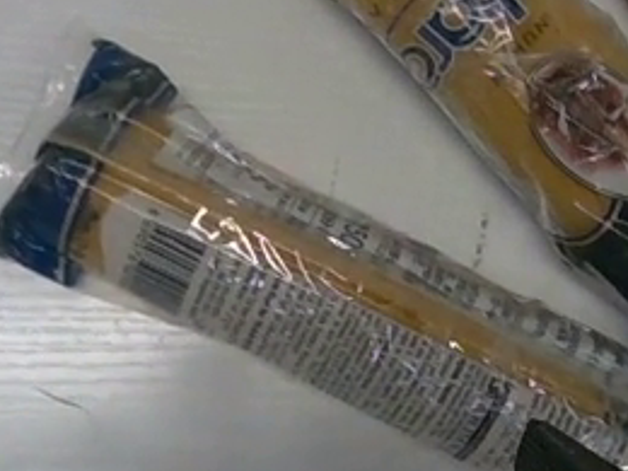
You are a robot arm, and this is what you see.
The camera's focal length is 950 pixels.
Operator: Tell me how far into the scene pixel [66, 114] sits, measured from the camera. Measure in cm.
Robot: Approx. 28.0 centimetres.
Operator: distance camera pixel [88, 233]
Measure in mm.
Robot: Approx. 275 millimetres.
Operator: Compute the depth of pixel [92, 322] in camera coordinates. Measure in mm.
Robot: Approx. 303 millimetres.
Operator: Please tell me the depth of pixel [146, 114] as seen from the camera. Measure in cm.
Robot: Approx. 28.0 centimetres.
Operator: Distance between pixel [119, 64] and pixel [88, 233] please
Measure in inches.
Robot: Approx. 2.1 inches.
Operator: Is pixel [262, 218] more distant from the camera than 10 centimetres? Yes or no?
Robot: Yes.
